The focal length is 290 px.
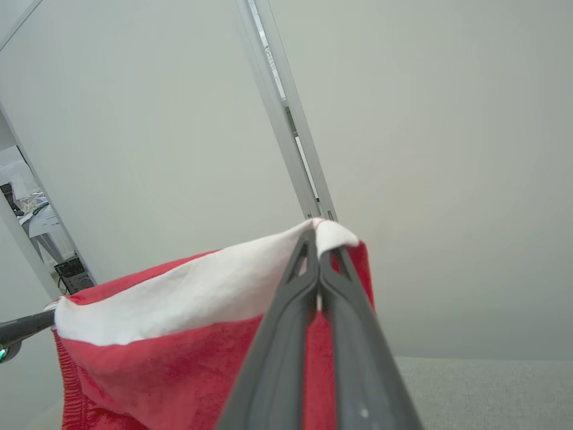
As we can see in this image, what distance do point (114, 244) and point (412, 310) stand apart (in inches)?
39.51

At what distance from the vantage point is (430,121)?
508 millimetres

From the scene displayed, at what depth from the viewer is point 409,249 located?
609 millimetres

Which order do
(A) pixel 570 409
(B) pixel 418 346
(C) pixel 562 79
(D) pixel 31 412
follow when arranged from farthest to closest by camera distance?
(D) pixel 31 412
(B) pixel 418 346
(C) pixel 562 79
(A) pixel 570 409

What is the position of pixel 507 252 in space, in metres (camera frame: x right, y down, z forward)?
(0.416, 0.071, 0.522)

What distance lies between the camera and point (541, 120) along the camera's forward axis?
432mm

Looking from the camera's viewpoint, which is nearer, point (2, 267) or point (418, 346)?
point (418, 346)

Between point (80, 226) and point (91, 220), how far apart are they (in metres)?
0.09

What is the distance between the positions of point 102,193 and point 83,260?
384 millimetres

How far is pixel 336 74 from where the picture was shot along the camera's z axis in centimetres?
55.6

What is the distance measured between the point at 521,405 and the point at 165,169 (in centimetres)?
86.7

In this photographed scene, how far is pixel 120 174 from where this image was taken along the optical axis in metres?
0.94

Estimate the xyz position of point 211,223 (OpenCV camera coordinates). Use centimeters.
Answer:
(-20.6, 2.4, 84.0)

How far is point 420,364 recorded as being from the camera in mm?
362

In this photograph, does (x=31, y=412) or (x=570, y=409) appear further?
(x=31, y=412)

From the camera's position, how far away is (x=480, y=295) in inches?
22.62

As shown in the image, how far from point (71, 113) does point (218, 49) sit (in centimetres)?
60.1

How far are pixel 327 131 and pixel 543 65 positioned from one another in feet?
1.20

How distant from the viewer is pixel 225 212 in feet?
2.63

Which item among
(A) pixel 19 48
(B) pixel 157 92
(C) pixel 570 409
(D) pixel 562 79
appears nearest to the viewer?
(C) pixel 570 409

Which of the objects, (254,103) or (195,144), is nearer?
(254,103)

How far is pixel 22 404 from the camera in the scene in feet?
2.80

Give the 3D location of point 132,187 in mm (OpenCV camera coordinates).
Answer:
(-471, -83, 936)
